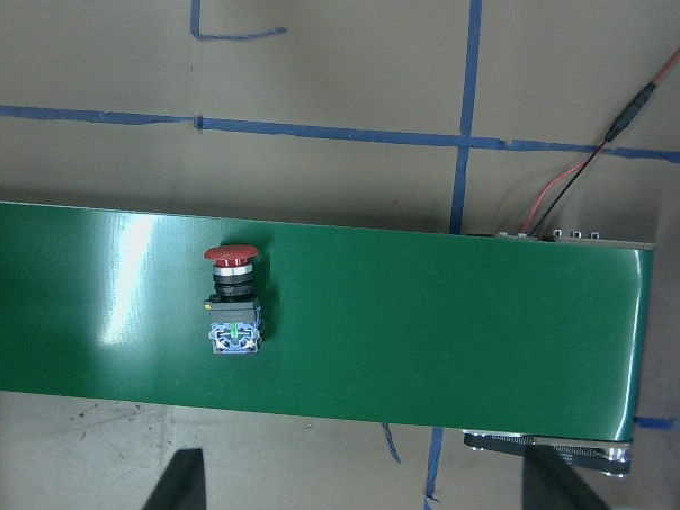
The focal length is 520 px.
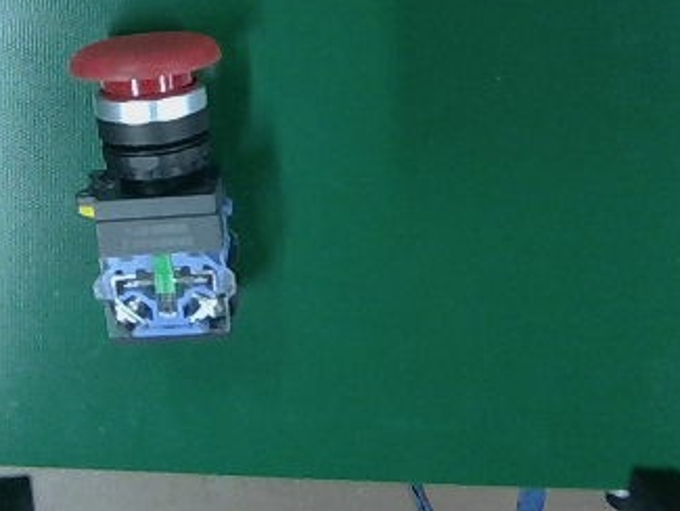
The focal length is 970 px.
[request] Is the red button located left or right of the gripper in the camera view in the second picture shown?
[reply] left
